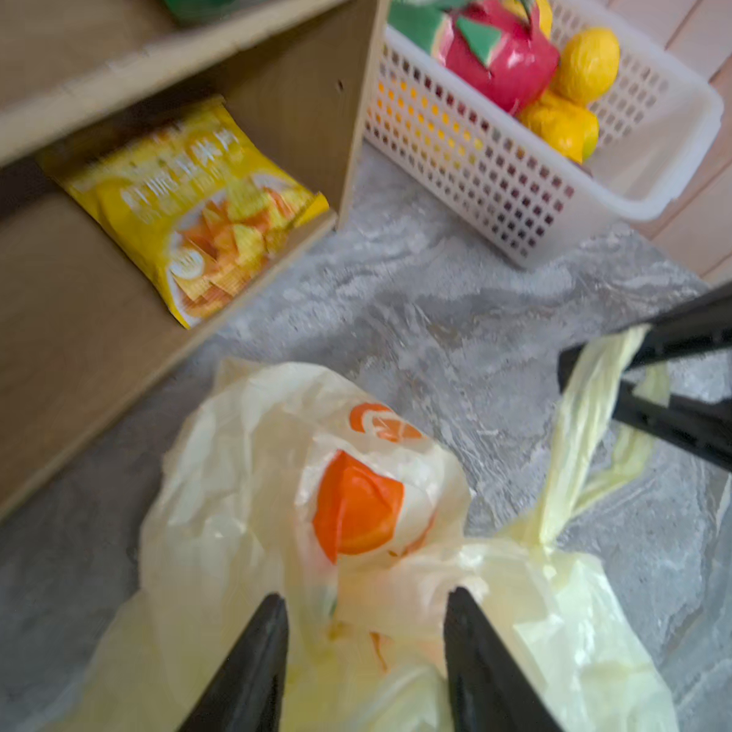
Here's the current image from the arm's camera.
Input: The yellow chip packet sits on which side of the fingers, left or right?
Output: Confirmed: left.
Input: how far forward along the gripper's pointing direction is the yellow chip packet relative to the finger tips
I need it in inches. Roughly is fine.
Output: About 9 inches, forward only.
